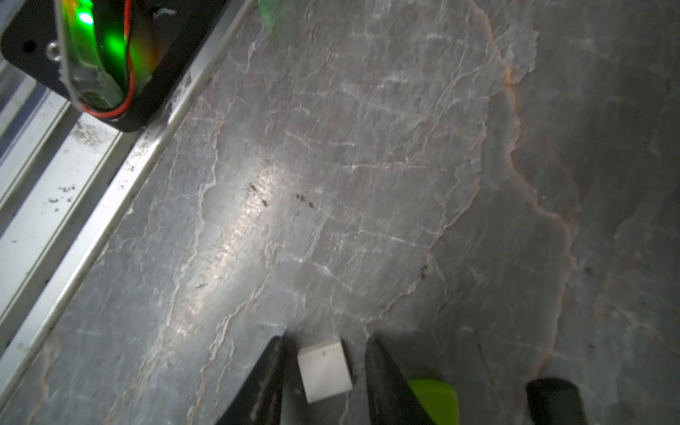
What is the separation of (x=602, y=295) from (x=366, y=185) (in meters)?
0.105

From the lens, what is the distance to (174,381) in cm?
9.7

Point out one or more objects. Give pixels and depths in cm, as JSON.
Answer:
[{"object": "small white usb drive cover", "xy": [323, 368], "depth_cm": 9.4}]

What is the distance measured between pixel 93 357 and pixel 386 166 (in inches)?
5.68

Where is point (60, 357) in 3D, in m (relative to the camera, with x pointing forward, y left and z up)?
(0.099, 0.112, -0.056)

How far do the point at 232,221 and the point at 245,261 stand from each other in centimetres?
1.7

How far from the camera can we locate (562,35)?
0.108m

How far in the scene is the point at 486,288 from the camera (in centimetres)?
9.8

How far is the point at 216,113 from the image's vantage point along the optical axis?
0.109 metres

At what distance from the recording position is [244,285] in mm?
101

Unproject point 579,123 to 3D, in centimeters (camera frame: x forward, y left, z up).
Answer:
(10.4, -11.0, 3.7)

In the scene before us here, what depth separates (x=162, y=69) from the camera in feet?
0.339

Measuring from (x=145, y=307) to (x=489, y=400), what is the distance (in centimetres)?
14.5

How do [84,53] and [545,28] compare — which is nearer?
[84,53]

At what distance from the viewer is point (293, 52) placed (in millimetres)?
110

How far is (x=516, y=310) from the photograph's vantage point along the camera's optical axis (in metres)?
0.097
